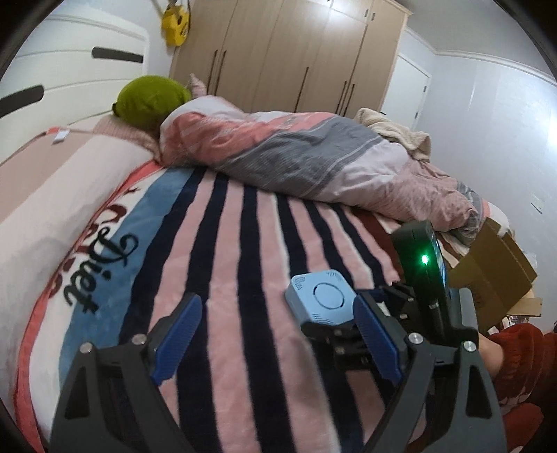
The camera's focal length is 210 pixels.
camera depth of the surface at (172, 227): 302 mm
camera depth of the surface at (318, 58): 1449 mm
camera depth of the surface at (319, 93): 1680 mm
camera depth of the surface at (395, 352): 68 mm
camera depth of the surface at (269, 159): 454 mm
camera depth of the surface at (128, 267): 216 mm
